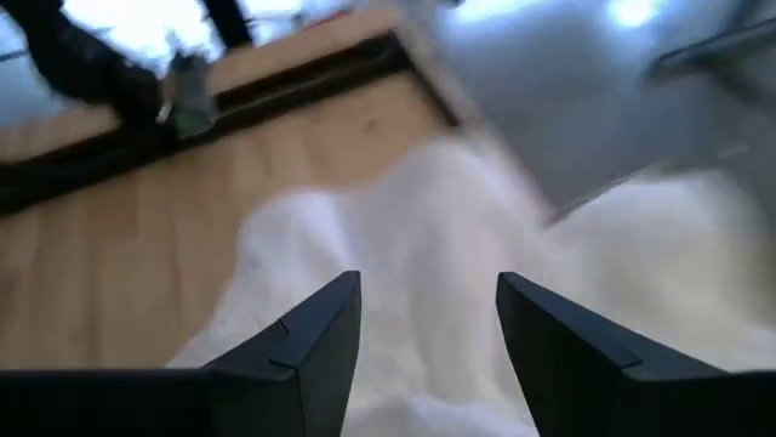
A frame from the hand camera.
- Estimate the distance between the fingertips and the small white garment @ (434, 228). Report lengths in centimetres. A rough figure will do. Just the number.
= 32
